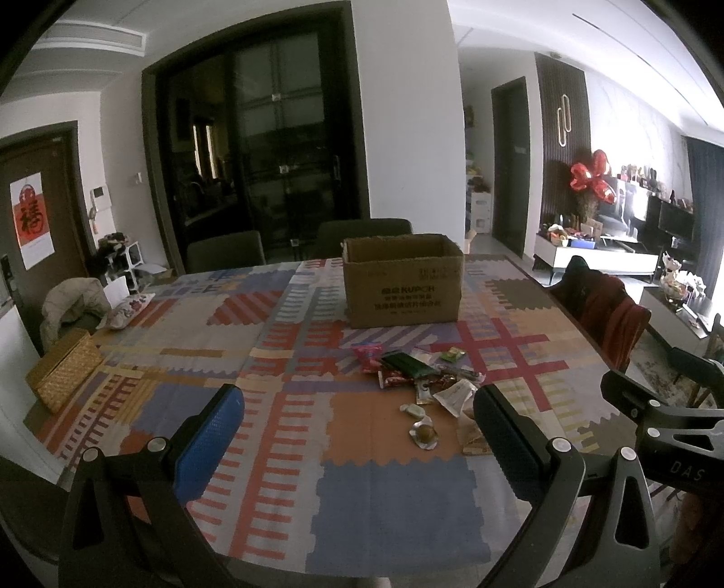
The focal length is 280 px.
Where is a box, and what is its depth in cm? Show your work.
Location: (398, 280)
Endpoints: (345, 284), (462, 276)
Apparent span = √((462 − 345)² + (284 − 276)²) = 117 px
Actual span ≈ 22.7 cm
Depth = focal length × actual span ÷ apparent span = 280 × 22.7 ÷ 117 = 54.3 cm
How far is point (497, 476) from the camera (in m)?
0.269
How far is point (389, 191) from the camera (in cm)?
153.9
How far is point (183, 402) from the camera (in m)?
0.414
